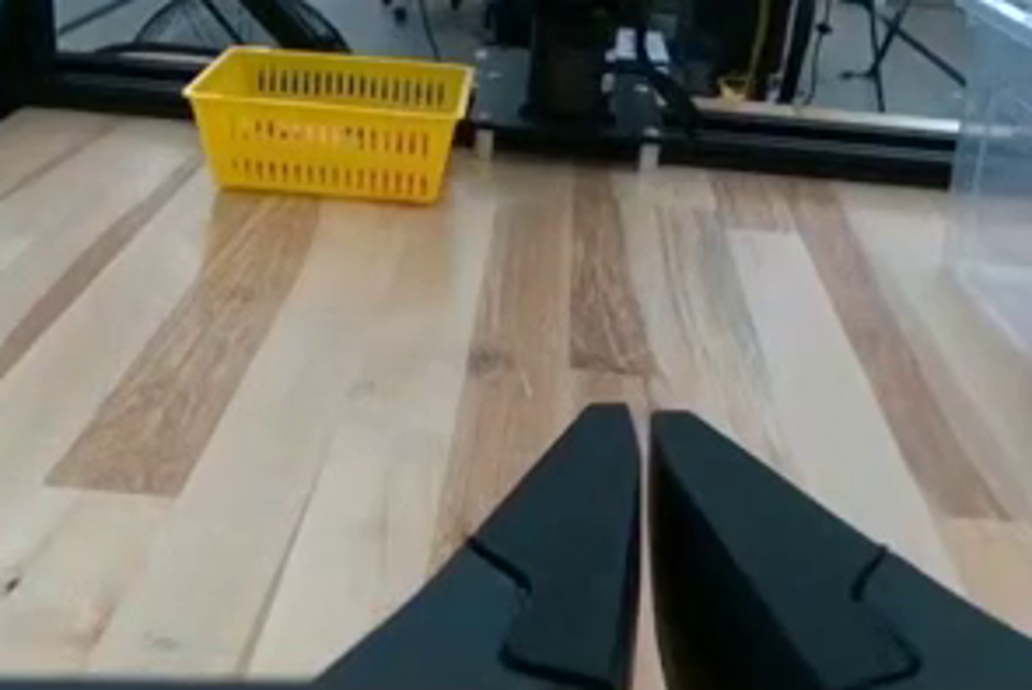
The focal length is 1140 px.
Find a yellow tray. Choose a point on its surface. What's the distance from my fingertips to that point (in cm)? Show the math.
Where the fingertips would meet: pixel (648, 455), depth ≈ 10.9 cm
Yellow tray: pixel (320, 124), depth ≈ 62.2 cm
Ahead = object depth − fingertip depth = 62.2 − 10.9 = 51.3 cm
Right of the fingertips ≈ -13.0 cm
Down from the fingertips ≈ -9.4 cm
Total distance = √(ahead² + right² + down²) = √(51.3² + (-13.0)² + (-9.4)²) = 53.7 cm
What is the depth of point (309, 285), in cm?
54.1
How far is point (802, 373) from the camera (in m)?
0.502
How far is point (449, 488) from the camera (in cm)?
40.0
